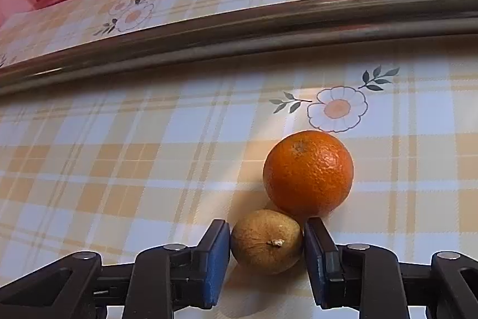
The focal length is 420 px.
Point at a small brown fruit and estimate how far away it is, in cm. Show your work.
Pixel: (265, 241)
Opposite edges: (257, 271), (275, 211)
Size in the image = √((275 − 257)² + (271 − 211)²) = 63 px
Actual size ≈ 2.2 cm
Distance from the camera = focal length × actual size / size in the image = 420 × 2.2 / 63 = 14.7 cm
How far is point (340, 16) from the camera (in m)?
0.23
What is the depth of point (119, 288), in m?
0.08
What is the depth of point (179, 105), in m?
0.27
